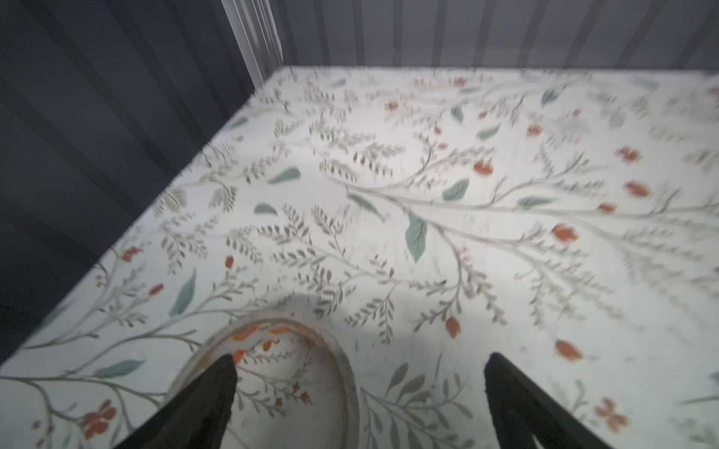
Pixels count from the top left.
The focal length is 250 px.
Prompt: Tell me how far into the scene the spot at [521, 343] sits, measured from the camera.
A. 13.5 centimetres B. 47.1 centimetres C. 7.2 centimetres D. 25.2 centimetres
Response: A. 13.5 centimetres

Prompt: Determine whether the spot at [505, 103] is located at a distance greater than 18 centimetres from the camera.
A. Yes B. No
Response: A. Yes

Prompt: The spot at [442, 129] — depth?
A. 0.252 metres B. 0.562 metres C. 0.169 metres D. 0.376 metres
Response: A. 0.252 metres

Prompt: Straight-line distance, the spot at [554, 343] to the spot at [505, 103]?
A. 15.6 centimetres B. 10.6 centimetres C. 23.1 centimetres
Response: C. 23.1 centimetres

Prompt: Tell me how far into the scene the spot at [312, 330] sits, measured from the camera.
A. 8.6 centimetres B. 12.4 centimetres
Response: B. 12.4 centimetres

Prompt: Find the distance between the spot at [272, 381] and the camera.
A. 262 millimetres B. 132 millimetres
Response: B. 132 millimetres

